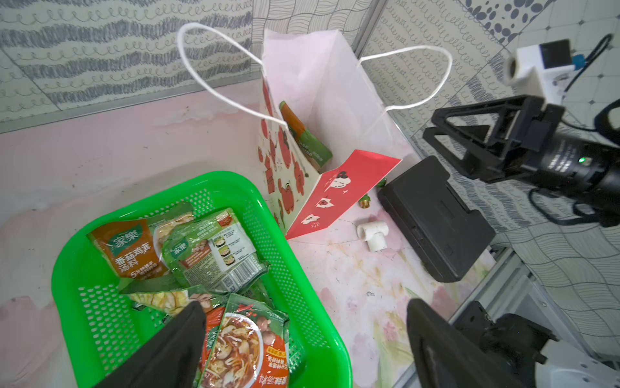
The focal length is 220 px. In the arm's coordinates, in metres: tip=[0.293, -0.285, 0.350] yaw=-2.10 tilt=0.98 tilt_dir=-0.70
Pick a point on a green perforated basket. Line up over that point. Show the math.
Green perforated basket: at (294, 285)
Going straight down, the gripper lands at: (264, 312)
Gap right in the image ≈ 0.044 m
Gap up in the image ≈ 0.034 m
Image right, in the arm's axes = (cos(yaw), sin(yaw)) = (cos(-2.10), sin(-2.10)) = (-0.505, -0.863)
Image up, in the arm's axes = (-sin(yaw), cos(yaw)) = (0.863, -0.505)
Move = gap right * image right + gap up * image up = 0.044 * (-0.505, -0.863) + 0.034 * (0.863, -0.505) = (0.007, -0.055) m
Target = tip + move = (0.293, -0.285) + (0.007, -0.055) = (0.300, -0.340) m
Length of the move = sqrt(0.007^2 + (-0.055)^2) = 0.055 m
Lined up before the move (within 0.02 m)? 0.055 >= 0.02, so no
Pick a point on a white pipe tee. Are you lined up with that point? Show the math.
White pipe tee: at (372, 235)
Going straight down, the gripper lands at: (264, 312)
Gap right in the image ≈ 0.216 m
Gap up in the image ≈ 0.133 m
Image right, in the arm's axes = (cos(yaw), sin(yaw)) = (cos(-2.10), sin(-2.10)) = (-0.505, -0.863)
Image up, in the arm's axes = (-sin(yaw), cos(yaw)) = (0.863, -0.505)
Move = gap right * image right + gap up * image up = 0.216 * (-0.505, -0.863) + 0.133 * (0.863, -0.505) = (0.006, -0.254) m
Target = tip + move = (0.293, -0.285) + (0.006, -0.254) = (0.299, -0.539) m
Length of the move = sqrt(0.006^2 + (-0.254)^2) = 0.254 m
Lined up (within 0.02 m)? 0.254 >= 0.02, so no
